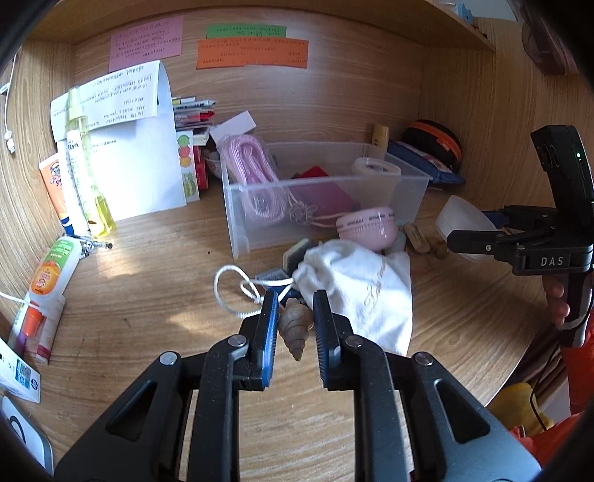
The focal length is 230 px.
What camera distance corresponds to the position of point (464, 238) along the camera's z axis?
0.149 meters

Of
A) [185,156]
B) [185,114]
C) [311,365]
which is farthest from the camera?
[185,156]

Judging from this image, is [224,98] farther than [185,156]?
Yes

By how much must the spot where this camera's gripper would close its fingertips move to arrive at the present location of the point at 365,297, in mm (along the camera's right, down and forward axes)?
(45, 3, 13)

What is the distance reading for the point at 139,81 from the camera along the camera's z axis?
0.161 meters

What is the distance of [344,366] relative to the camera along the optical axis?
0.071 m

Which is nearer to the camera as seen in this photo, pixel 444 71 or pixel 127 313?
pixel 127 313

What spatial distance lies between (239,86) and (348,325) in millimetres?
429

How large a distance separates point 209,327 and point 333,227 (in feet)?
0.553

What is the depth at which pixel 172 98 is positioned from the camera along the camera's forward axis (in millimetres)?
311

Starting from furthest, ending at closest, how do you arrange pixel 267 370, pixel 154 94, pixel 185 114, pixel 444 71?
pixel 444 71, pixel 185 114, pixel 154 94, pixel 267 370

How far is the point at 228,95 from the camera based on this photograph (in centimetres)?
34.7

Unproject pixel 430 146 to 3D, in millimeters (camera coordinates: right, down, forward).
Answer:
(289, -203, 404)

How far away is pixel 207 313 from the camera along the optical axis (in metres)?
0.172

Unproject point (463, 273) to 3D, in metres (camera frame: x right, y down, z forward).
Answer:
(0.198, 0.040, 0.218)

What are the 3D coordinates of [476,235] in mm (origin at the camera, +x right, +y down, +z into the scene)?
(141, -3, 140)

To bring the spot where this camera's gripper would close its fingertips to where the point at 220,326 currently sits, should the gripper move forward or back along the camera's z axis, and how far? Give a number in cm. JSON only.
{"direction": "forward", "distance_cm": 3.3}

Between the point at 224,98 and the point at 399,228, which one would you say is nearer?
the point at 399,228

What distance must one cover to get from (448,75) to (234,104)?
491mm

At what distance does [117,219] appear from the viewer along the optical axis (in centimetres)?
27.8

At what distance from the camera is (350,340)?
7.9 cm

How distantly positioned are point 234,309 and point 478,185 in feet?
1.694

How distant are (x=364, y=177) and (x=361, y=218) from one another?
0.052 m

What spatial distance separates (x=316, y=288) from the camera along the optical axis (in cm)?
15.7

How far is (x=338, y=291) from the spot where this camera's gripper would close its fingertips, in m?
0.032

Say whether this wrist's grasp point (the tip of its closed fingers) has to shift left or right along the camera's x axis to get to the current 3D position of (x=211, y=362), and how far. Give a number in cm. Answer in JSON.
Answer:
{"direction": "left", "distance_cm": 2.9}

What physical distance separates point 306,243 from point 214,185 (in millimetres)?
241
